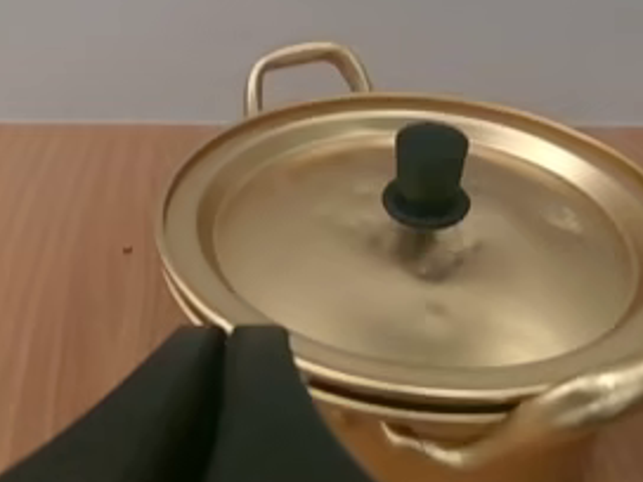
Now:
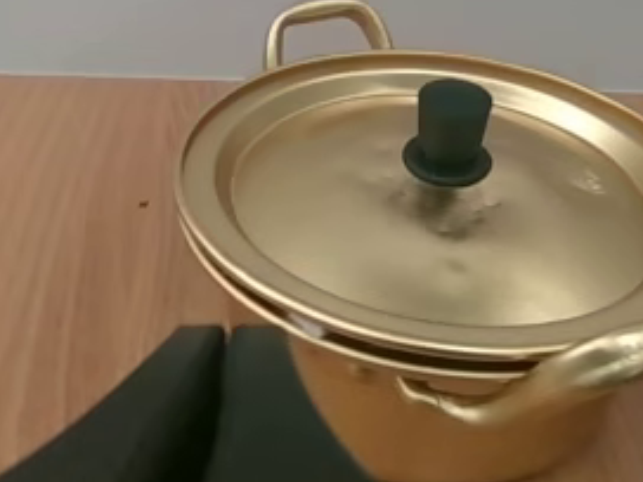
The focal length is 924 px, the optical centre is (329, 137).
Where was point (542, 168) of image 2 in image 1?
[521, 208]
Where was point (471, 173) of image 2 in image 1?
[450, 215]
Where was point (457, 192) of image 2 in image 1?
[436, 234]
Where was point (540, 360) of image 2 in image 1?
[521, 401]
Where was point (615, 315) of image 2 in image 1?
[596, 353]
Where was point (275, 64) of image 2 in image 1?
[255, 110]
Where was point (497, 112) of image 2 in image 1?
[475, 151]
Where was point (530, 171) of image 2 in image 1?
[509, 210]
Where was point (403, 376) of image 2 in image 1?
[386, 421]
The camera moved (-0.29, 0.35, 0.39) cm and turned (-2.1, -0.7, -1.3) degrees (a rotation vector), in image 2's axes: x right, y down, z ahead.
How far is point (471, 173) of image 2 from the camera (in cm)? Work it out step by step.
Match in image 1: (450, 215)
Lens distortion: small
Corrected for the turn = (450, 215) rotated by (2.1, 0.7, 1.3) degrees = (460, 184)
Parallax in x = 460 - 471 = -11 px
Pixels from centre = 460 - 329 = 131 px
Depth = (focal length · move right - pixels from centre · move ahead) / parallax = (924 · (-0.29) - 131 · 0.39) / (-11) = (-267.96 - 51.09) / (-11) = -319.05 / (-11) = 29.0 cm
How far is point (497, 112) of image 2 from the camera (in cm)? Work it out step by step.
Match in image 1: (475, 151)
Lens distortion: small
Corrected for the turn = (475, 151) rotated by (2.1, 0.7, 1.3) degrees = (487, 121)
Parallax in x = 487 - 497 = -10 px
Pixels from centre = 487 - 329 = 158 px
Depth = (focal length · move right - pixels from centre · move ahead) / parallax = (924 · (-0.29) - 158 · 0.39) / (-10) = (-267.96 - 61.62) / (-10) = -329.58 / (-10) = 33.0 cm
